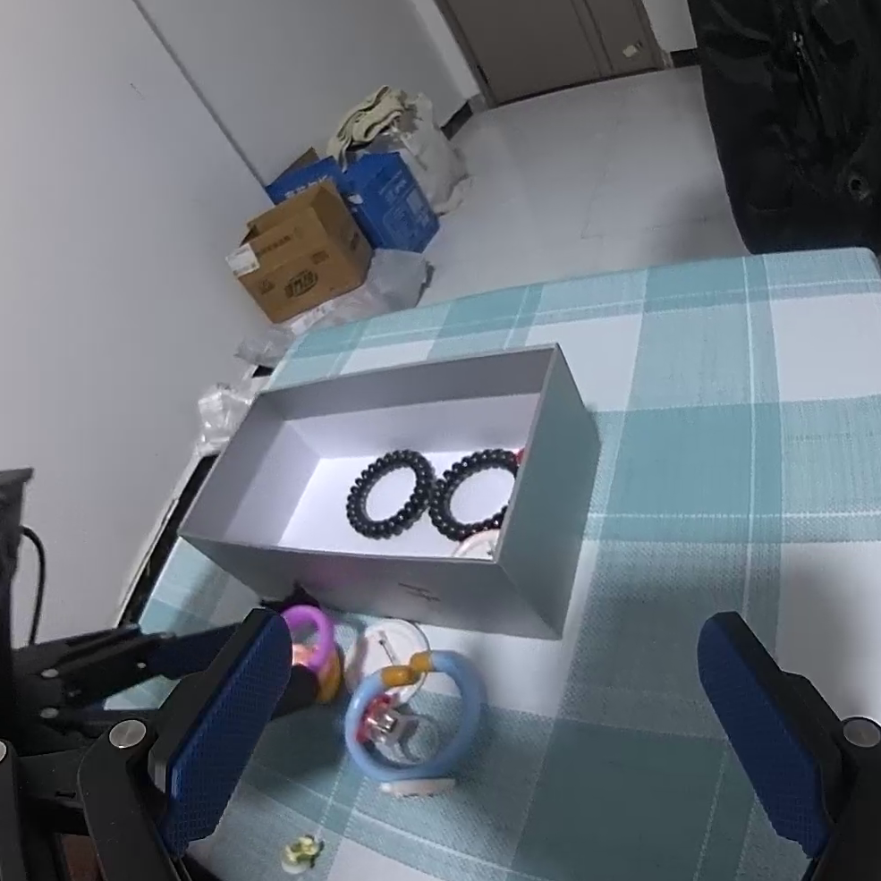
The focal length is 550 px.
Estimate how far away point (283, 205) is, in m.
1.146
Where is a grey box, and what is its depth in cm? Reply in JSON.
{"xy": [267, 513], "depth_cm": 29.6}
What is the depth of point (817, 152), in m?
0.316
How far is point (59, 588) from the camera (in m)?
0.809
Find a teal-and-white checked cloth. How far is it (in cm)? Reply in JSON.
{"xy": [605, 857], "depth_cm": 14.4}
